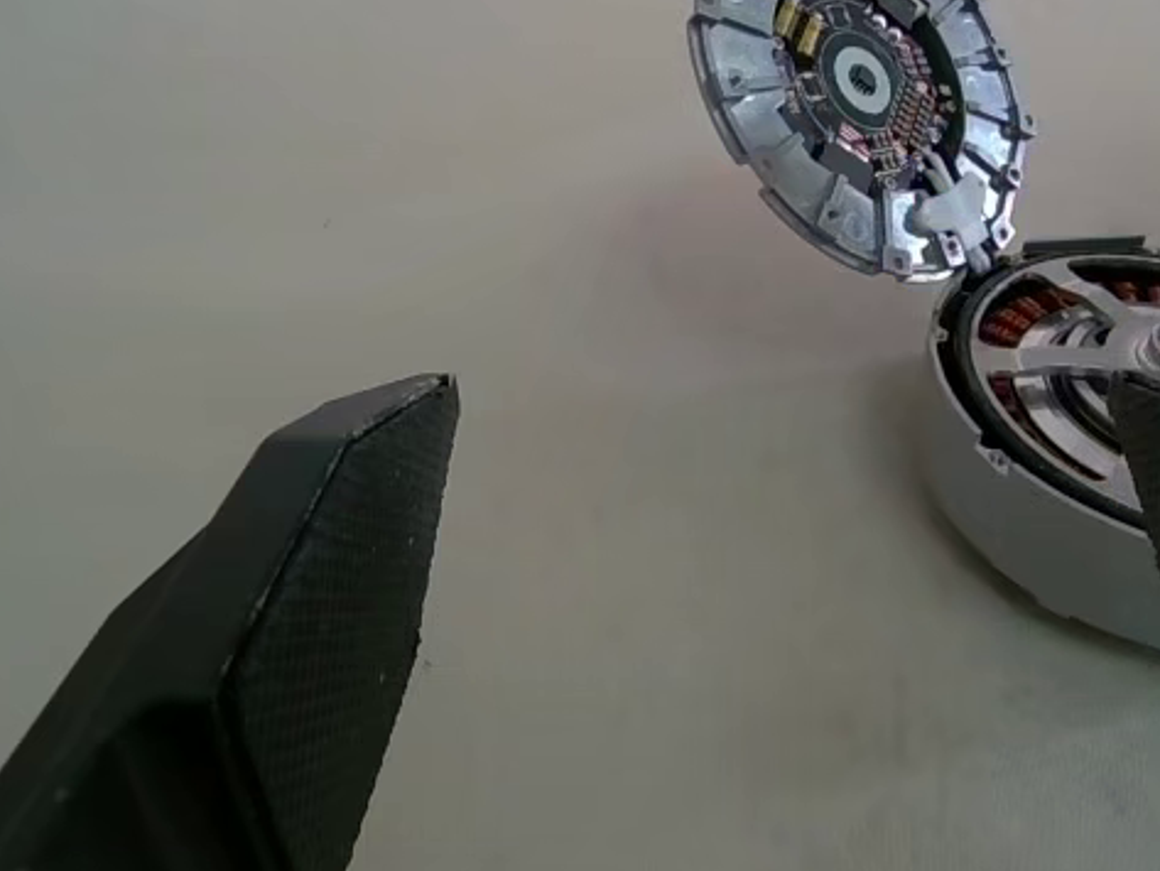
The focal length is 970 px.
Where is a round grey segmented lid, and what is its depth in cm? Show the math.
Position in the image: (849, 60)
Opposite edges: (722, 136), (990, 27)
Size in the image = √((990 − 722)² + (136 − 27)²) = 289 px
Physical size ≈ 6.2 cm
Distance = focal length × physical size ÷ size in the image = 970 × 6.2 ÷ 289 = 20.8 cm
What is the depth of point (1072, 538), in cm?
15.8
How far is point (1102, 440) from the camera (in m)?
0.169
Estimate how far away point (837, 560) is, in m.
0.176
